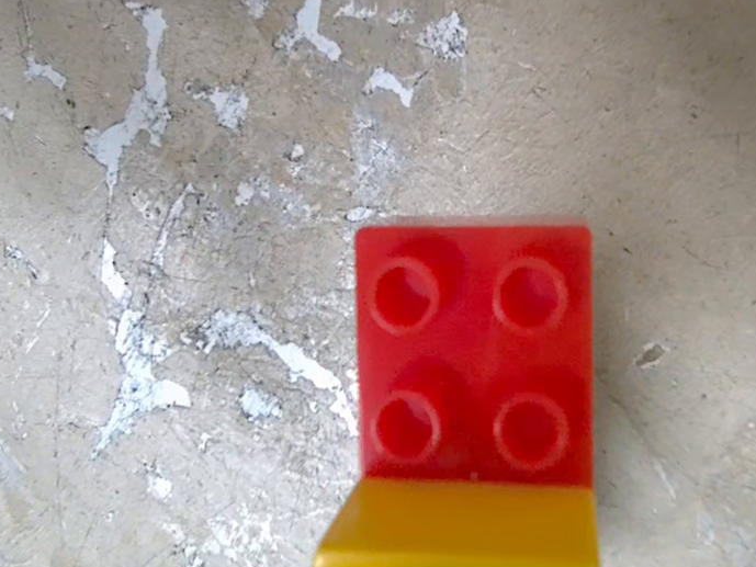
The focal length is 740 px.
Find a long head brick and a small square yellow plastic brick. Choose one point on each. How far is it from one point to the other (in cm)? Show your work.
Long head brick: pixel (477, 353), depth ≈ 9.9 cm
Small square yellow plastic brick: pixel (463, 559), depth ≈ 8.1 cm
Offset across the image ≈ 1.8 cm
Depth offset = 9.9 − 8.1 = 1.8 cm
Distance = √(offset across the image² + depth offset²) = √(1.8² + 1.8²) = 2.5 cm
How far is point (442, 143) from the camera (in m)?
0.23
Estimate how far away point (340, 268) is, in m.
0.24
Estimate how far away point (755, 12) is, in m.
0.22
